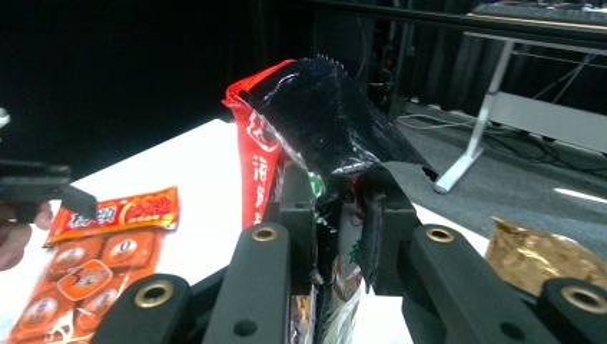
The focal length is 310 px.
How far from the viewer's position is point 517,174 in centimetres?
160.8

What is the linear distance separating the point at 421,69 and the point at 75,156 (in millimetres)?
2023

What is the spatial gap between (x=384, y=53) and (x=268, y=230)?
6.755 ft

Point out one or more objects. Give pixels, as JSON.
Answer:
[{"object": "gold foil packet", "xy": [544, 258]}]

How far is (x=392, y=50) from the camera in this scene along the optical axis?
197.0cm

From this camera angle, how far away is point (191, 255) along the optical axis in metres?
0.439

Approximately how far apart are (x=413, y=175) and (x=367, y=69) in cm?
59.6

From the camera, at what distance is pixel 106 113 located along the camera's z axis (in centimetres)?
112.4

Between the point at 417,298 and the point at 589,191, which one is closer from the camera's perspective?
the point at 417,298

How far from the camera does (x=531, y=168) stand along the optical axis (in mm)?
1642

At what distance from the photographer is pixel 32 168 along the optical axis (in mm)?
287

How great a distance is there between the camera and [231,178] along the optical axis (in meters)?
0.579

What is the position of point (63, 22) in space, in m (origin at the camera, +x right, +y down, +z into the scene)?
(-0.717, -0.447, 0.927)

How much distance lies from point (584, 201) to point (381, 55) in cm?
128.0

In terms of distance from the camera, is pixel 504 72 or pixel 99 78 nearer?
pixel 99 78

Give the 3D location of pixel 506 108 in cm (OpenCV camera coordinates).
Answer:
(96.9, -30.2, 147.4)

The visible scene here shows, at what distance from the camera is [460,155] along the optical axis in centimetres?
173.7

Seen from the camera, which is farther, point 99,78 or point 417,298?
point 99,78
